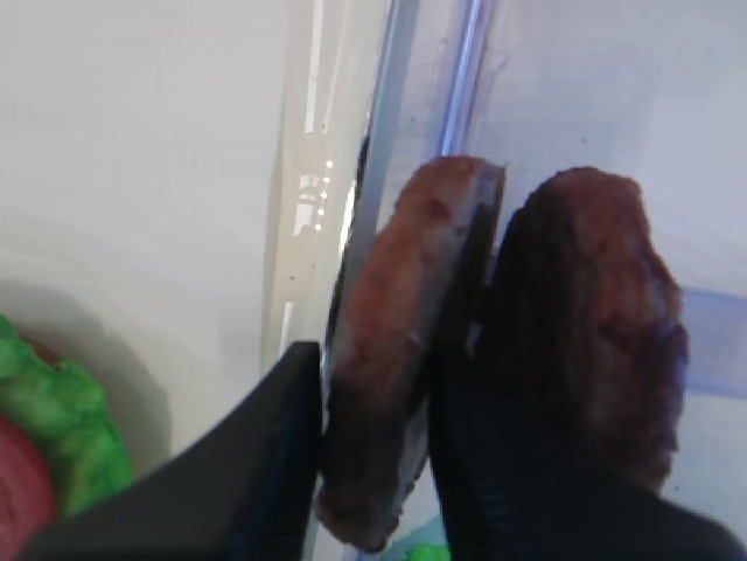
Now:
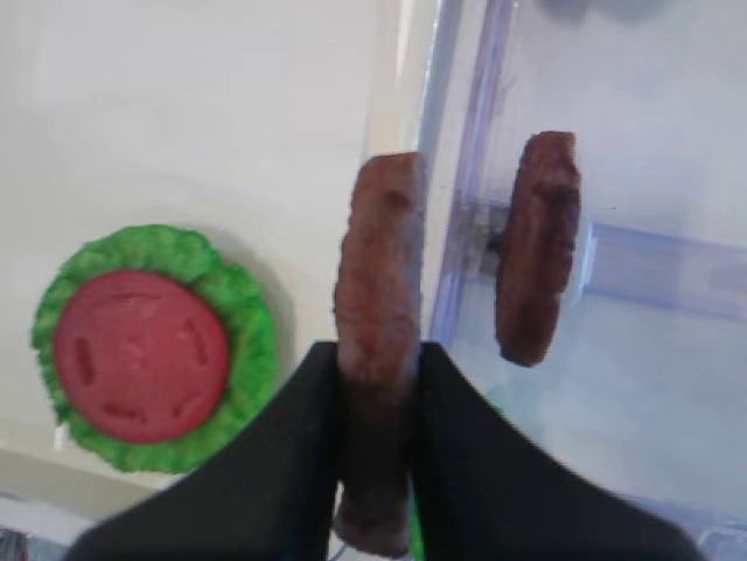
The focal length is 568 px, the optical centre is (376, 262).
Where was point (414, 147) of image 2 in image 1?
[354, 162]
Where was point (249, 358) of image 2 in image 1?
[93, 502]
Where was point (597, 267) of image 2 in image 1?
hidden
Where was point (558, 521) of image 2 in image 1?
on the gripper
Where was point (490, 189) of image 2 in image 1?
hidden
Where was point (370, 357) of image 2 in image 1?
moved
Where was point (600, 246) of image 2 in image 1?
hidden
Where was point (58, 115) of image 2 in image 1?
out of view
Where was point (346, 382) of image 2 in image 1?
on the gripper
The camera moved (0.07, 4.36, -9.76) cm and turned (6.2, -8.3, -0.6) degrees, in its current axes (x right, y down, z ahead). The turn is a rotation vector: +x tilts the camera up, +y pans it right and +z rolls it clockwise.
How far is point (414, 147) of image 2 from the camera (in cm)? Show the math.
Match in image 1: (354, 162)
Lens distortion: small
Without the rotation = (354, 162) rotated by (-6.2, 8.3, 0.6) degrees = (437, 224)
Shift in y = 224 - 147 = 77 px
Pixels from centre = 224 - 262 = -38 px
Depth = (focal length * move down - pixels from centre * move ahead) / shift = (568 * 4.36 - (-38) * (-9.76)) / 77 = (2476.48 - 370.88) / 77 = 2105.6 / 77 = 27.3 cm
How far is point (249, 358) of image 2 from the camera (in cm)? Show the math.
Match in image 1: (93, 502)
Lens distortion: small
Without the rotation = (93, 502) rotated by (-6.2, 8.3, 0.6) degrees = (175, 558)
Shift in y = 558 - 358 = 200 px
Pixels from centre = 558 - 262 = 296 px
Depth = (focal length * move down - pixels from centre * move ahead) / shift = (568 * 4.36 - 296 * (-9.76)) / 200 = (2476.48 - (-2888.96)) / 200 = 5365.44 / 200 = 26.8 cm
